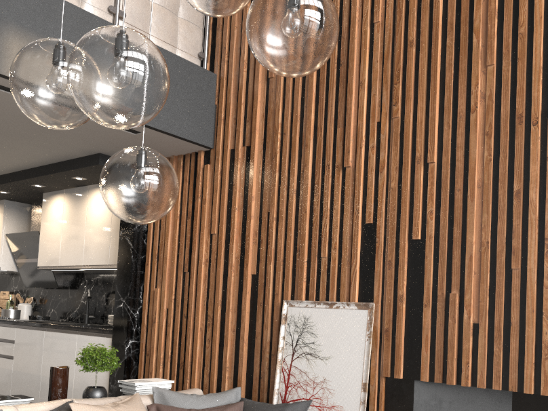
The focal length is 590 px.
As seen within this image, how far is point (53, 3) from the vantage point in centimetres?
389

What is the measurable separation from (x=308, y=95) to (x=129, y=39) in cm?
293

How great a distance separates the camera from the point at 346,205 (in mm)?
3905

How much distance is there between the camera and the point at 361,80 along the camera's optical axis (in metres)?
4.00

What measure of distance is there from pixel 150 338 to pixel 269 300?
1362mm

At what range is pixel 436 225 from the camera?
3486 mm

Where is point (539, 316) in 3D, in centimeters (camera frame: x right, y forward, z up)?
(139, 301, -57)

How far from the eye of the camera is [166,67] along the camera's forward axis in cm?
150

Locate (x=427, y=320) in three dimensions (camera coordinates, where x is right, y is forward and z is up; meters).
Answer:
(0.90, 3.38, -0.67)

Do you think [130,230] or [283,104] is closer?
[283,104]

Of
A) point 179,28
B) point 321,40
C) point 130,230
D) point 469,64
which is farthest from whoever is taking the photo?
point 130,230

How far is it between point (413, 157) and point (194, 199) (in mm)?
1956

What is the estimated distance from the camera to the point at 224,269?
14.9 ft

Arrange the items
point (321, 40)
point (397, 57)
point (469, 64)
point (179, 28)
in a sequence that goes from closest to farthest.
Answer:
point (321, 40) < point (469, 64) < point (397, 57) < point (179, 28)

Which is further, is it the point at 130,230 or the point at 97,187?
the point at 97,187

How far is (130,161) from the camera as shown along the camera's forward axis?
178 centimetres

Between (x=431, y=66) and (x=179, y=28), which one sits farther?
(x=179, y=28)

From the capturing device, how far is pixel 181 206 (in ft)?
16.4

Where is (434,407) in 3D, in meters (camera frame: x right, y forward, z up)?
(0.95, 3.38, -1.20)

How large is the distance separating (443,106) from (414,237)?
2.62ft

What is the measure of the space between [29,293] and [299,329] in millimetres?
4651

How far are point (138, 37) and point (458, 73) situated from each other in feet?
8.49

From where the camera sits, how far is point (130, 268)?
16.7 ft
